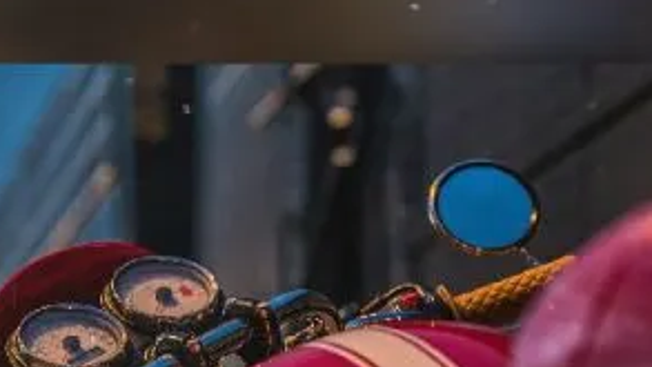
Edge to edge, how wide is the handlebar grip located at (x=504, y=294)?
0.03 metres.

Distance of the handlebar grip located at (x=504, y=294) relative to the instrument cluster located at (x=105, y=354)?
0.42 metres.

